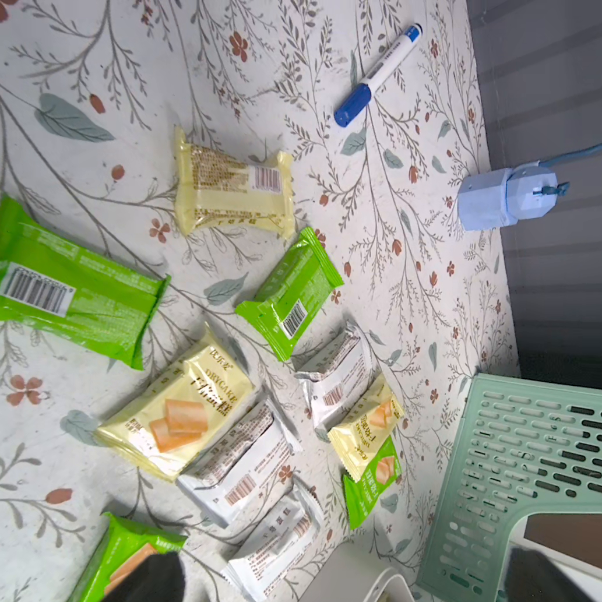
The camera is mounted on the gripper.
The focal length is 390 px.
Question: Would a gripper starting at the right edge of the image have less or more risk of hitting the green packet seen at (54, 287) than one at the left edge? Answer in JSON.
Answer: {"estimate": "less"}

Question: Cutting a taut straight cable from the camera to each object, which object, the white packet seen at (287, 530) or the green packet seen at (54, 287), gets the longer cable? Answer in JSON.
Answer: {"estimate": "the white packet"}

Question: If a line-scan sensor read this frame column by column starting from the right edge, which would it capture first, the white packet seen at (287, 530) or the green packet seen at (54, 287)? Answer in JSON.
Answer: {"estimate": "the white packet"}

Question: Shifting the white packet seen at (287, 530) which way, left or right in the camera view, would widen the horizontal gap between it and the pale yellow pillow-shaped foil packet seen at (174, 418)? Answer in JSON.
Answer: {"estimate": "right"}

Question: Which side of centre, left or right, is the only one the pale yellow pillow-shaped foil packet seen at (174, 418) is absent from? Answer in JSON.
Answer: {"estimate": "right"}

